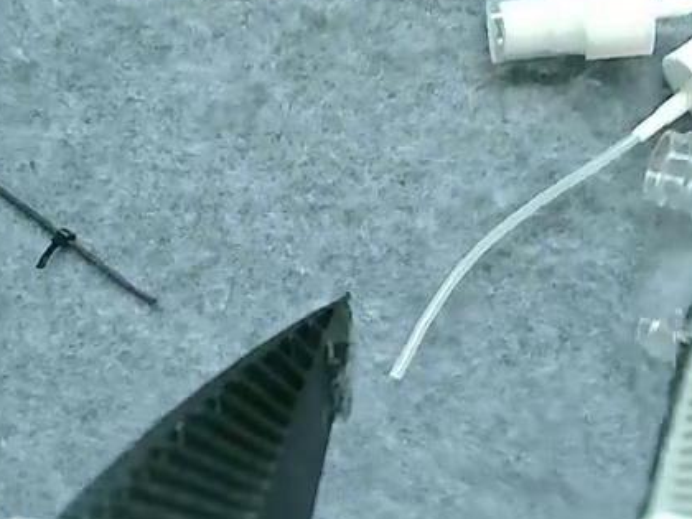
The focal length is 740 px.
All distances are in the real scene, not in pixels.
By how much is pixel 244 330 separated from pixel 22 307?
0.069 meters

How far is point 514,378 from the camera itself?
0.210 metres

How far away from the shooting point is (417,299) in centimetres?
21.2

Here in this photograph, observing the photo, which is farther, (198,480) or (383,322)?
(383,322)

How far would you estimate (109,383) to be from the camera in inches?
9.02

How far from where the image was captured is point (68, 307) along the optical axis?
229 mm

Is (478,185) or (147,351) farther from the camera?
(147,351)

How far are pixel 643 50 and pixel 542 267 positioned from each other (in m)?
0.063

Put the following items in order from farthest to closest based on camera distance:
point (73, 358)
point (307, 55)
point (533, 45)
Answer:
point (73, 358)
point (307, 55)
point (533, 45)

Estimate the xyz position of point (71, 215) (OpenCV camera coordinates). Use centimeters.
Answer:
(-8.2, -1.3, 22.6)

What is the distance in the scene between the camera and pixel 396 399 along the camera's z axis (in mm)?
216

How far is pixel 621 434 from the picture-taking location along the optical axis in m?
0.208

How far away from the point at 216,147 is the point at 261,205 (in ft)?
0.070

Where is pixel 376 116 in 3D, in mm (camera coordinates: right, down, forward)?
(9, -41, 208)

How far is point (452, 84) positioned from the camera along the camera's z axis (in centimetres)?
20.4

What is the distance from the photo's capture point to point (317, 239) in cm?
21.4

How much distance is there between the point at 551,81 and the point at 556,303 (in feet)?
0.201

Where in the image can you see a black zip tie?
(61, 238)
